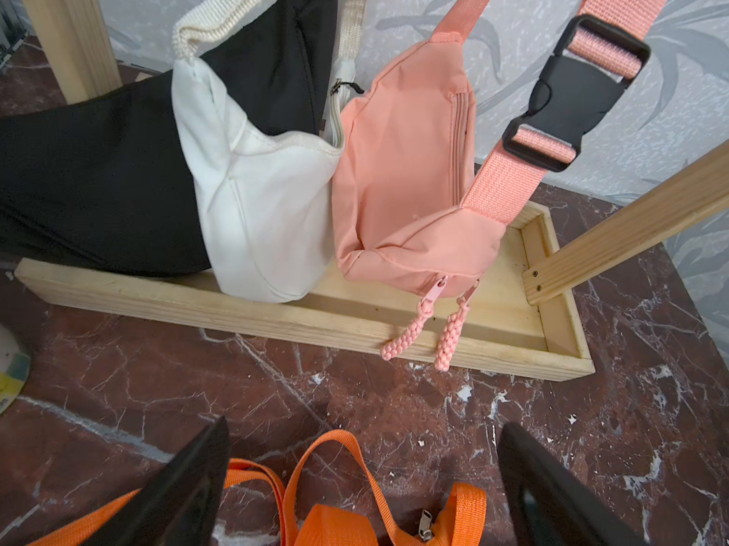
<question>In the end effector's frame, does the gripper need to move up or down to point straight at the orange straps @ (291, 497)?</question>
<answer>down</answer>
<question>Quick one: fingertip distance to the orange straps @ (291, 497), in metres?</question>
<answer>approx 0.220 metres</answer>
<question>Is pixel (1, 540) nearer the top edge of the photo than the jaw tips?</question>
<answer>no</answer>
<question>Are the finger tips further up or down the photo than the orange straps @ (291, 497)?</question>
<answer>up</answer>
